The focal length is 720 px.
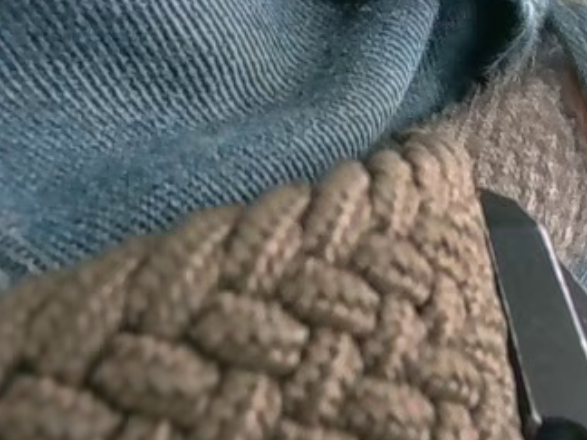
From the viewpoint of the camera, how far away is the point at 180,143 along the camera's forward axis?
78 mm

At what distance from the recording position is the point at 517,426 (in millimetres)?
59

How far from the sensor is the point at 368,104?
0.083m

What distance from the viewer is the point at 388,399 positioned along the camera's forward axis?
55 mm

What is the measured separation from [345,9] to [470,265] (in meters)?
0.042

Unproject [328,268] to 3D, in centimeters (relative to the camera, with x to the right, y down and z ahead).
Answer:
(0.3, 0.4, 5.9)

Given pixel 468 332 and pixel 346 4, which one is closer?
pixel 468 332

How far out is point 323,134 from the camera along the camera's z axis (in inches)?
3.15

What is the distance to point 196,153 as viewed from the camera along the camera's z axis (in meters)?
0.077

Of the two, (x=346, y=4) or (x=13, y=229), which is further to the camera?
(x=346, y=4)

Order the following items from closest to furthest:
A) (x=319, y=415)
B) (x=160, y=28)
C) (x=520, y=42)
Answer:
(x=319, y=415) < (x=160, y=28) < (x=520, y=42)

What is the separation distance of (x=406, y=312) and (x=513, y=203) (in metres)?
0.030

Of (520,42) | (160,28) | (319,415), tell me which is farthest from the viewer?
(520,42)

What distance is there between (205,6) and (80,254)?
0.030 metres

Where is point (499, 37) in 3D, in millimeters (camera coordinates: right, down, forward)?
(29, -26, 99)

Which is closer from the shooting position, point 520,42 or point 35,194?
point 35,194

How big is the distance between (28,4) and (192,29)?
0.054ft

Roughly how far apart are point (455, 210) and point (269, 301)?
2.2 centimetres

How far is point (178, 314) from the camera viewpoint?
0.183ft

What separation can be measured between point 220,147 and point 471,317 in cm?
3.3

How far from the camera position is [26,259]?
70 millimetres

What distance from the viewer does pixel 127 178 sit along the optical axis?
0.246 ft

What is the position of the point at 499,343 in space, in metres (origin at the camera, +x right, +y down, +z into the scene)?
(0.018, 0.011, 0.062)
